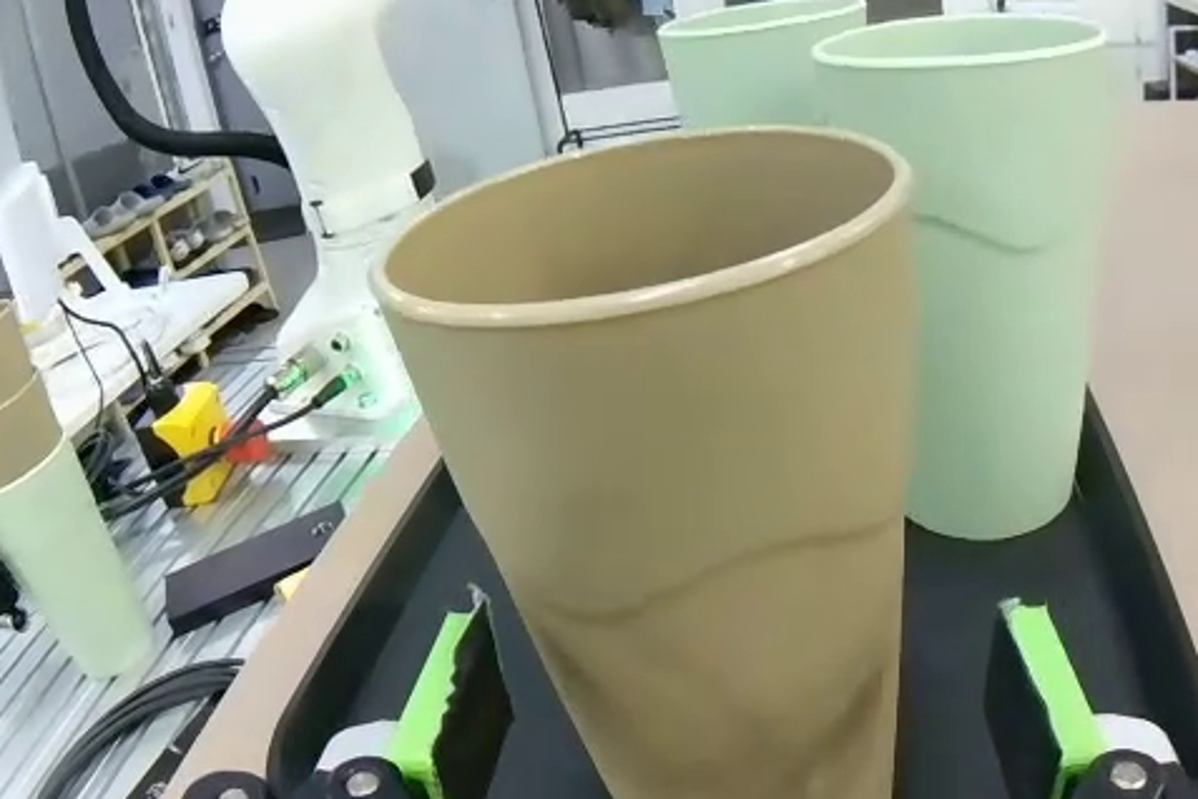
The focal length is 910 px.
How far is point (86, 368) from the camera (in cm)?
80.4
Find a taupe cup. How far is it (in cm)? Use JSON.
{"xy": [654, 337], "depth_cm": 10.5}
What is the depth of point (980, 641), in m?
0.250
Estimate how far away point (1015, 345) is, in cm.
25.3
